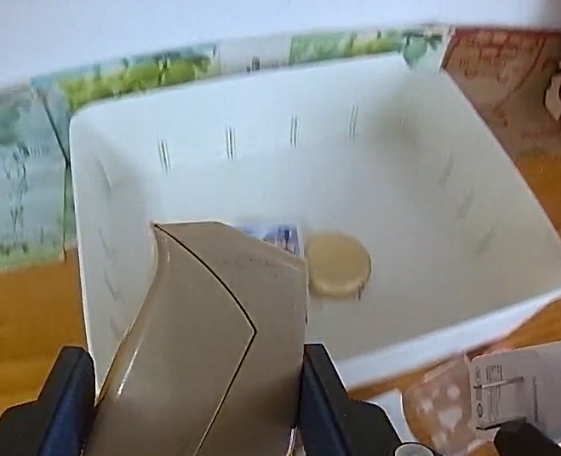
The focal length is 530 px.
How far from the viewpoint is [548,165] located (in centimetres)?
48.9

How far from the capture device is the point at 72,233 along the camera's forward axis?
408mm

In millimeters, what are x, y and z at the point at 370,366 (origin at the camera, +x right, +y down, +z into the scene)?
(54, 79, 294)

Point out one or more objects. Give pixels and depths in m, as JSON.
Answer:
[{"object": "glossy beige angular case", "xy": [205, 363], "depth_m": 0.102}]

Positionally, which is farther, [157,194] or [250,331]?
[157,194]

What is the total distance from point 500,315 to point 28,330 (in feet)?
1.083

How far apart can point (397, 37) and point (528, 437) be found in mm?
376

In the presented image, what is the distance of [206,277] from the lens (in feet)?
0.335

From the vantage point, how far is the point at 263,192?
0.444 m

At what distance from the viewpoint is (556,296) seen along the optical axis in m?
0.307

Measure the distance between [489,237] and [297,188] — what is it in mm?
168

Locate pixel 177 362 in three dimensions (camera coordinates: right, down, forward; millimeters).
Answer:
(-20, 27, 101)

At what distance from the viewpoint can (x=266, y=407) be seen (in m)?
0.107

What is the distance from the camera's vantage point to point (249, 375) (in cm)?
10.5

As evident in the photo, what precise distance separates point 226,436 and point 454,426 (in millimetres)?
284

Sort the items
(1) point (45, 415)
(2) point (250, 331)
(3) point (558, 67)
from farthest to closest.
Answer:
1. (3) point (558, 67)
2. (2) point (250, 331)
3. (1) point (45, 415)

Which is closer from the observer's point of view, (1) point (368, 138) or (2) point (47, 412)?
(2) point (47, 412)

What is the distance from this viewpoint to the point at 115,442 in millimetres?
99
